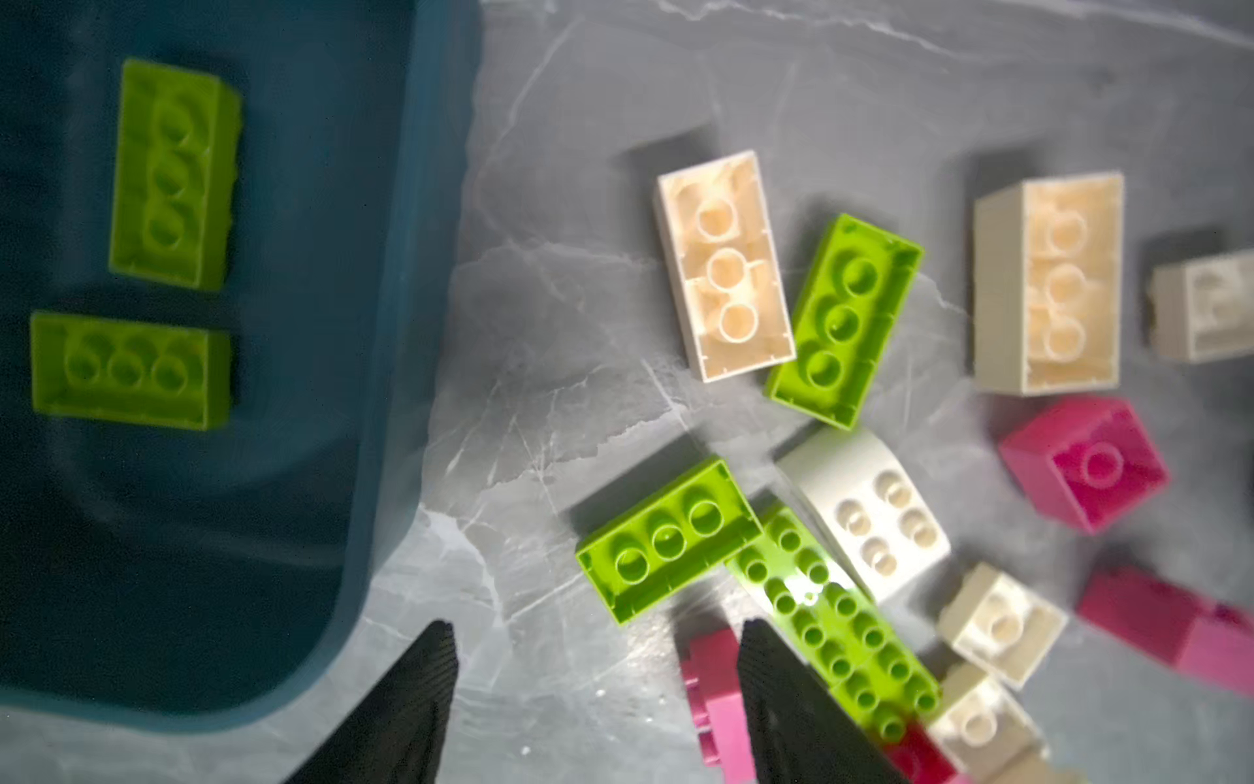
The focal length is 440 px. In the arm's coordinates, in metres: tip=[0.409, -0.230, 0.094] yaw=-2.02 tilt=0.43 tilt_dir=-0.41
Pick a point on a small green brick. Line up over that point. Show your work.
Small green brick: at (681, 532)
Where the gripper would land: (603, 537)
Gap right in the picture ≈ 0.029 m
Gap up in the picture ≈ 0.000 m
Picture right, in the arm's axes = (cos(yaw), sin(yaw)) = (cos(-2.02), sin(-2.02)) = (-0.434, -0.901)
Picture up, in the arm's axes = (-sin(yaw), cos(yaw)) = (0.901, -0.434)
Move = gap right × picture right + gap up × picture up = 0.029 × (-0.434, -0.901) + 0.000 × (0.901, -0.434) = (-0.013, -0.026) m
New position = tip + move = (0.409, -0.230) + (-0.013, -0.026) = (0.396, -0.256) m
Distance to move = √((-0.013)² + (-0.026)²) = 0.029 m
Lined up before moving (within 0.02 m)? 0.029 ≥ 0.02, so no
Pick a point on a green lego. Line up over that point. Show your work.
Green lego: at (864, 268)
Where the gripper would land: (603, 537)
Gap right in the picture ≈ 0.093 m
Gap up in the picture ≈ 0.090 m
Picture right, in the arm's axes = (cos(yaw), sin(yaw)) = (cos(-2.02), sin(-2.02)) = (-0.434, -0.901)
Picture up, in the arm's axes = (-sin(yaw), cos(yaw)) = (0.901, -0.434)
Move = gap right × picture right + gap up × picture up = 0.093 × (-0.434, -0.901) + 0.090 × (0.901, -0.434) = (0.041, -0.123) m
New position = tip + move = (0.409, -0.230) + (0.041, -0.123) = (0.450, -0.353) m
Distance to move = √(0.041² + (-0.123)²) = 0.130 m
Lined up before moving (within 0.02 m)? 0.130 ≥ 0.02, so no
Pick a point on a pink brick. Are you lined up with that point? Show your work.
Pink brick: at (1081, 458)
Where the gripper would land: (603, 537)
Gap right in the picture ≈ 0.163 m
Gap up in the picture ≈ 0.029 m
Picture right, in the arm's axes = (cos(yaw), sin(yaw)) = (cos(-2.02), sin(-2.02)) = (-0.434, -0.901)
Picture up, in the arm's axes = (-sin(yaw), cos(yaw)) = (0.901, -0.434)
Move = gap right × picture right + gap up × picture up = 0.163 × (-0.434, -0.901) + 0.029 × (0.901, -0.434) = (-0.045, -0.159) m
New position = tip + move = (0.409, -0.230) + (-0.045, -0.159) = (0.364, -0.389) m
Distance to move = √((-0.045)² + (-0.159)²) = 0.165 m
Lined up (within 0.02 m)? 0.165 ≥ 0.02, so no
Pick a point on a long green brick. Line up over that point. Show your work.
Long green brick: at (885, 690)
Where the gripper would land: (603, 537)
Gap right in the picture ≈ 0.110 m
Gap up in the picture ≈ -0.059 m
Picture right, in the arm's axes = (cos(yaw), sin(yaw)) = (cos(-2.02), sin(-2.02)) = (-0.434, -0.901)
Picture up, in the arm's axes = (-sin(yaw), cos(yaw)) = (0.901, -0.434)
Move = gap right × picture right + gap up × picture up = 0.110 × (-0.434, -0.901) + (-0.059) × (0.901, -0.434) = (-0.101, -0.074) m
New position = tip + move = (0.409, -0.230) + (-0.101, -0.074) = (0.308, -0.304) m
Distance to move = √((-0.101)² + (-0.074)²) = 0.125 m
Lined up before moving (within 0.02 m)? 0.125 ≥ 0.02, so no
